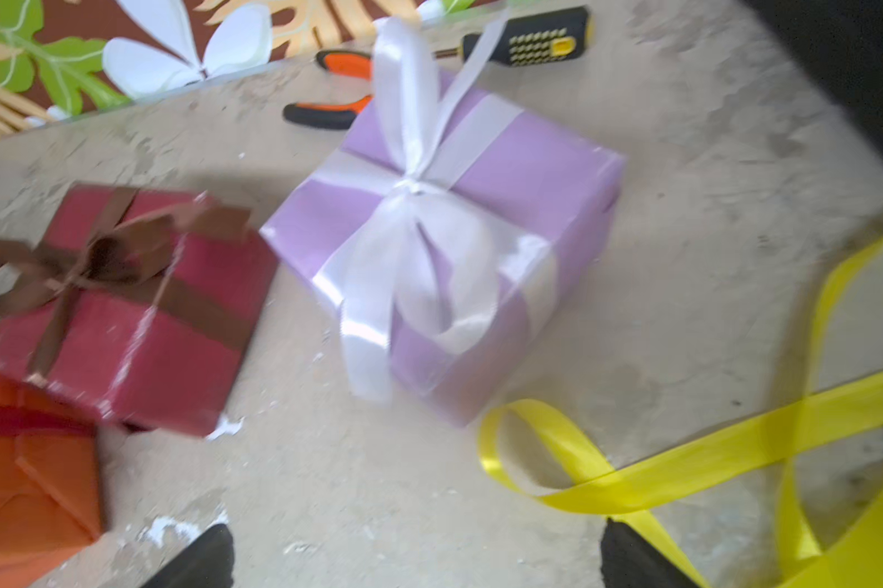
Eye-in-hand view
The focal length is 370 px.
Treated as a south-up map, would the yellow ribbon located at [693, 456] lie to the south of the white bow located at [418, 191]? No
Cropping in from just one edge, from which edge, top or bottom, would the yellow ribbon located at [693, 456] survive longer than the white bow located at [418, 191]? Top
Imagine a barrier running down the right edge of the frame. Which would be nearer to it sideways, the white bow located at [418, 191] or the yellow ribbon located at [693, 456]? The yellow ribbon
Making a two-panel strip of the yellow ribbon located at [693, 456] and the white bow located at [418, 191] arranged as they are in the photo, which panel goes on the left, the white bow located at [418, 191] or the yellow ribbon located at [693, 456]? The white bow
